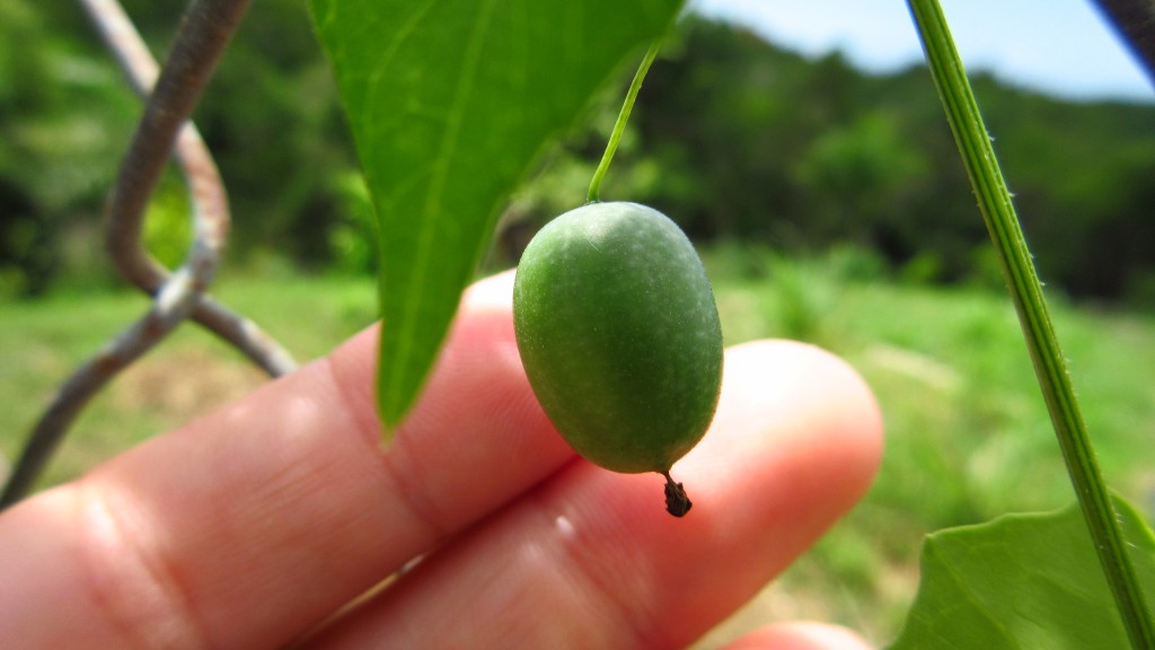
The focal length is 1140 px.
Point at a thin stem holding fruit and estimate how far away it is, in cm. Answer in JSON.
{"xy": [622, 122], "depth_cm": 6.9}
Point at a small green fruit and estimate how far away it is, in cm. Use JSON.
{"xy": [622, 336], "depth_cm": 7.1}
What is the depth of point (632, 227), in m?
0.073
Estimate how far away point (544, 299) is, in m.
0.072
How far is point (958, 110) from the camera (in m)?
0.061
